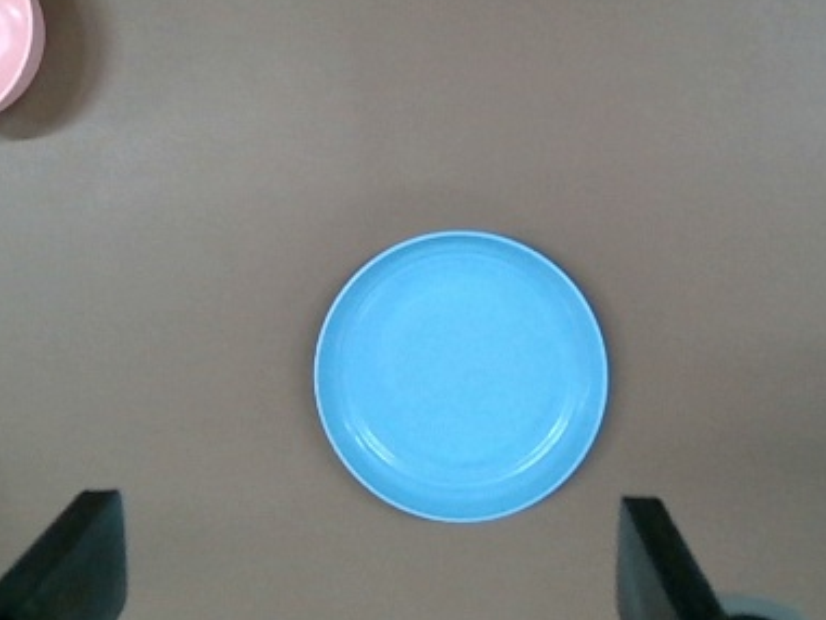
Centering the tool tip on the blue plate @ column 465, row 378 calls for a sideways translation of 3.6 cm to the right.
The approach depth from the fingertips to the blue plate is about 41.2 cm.
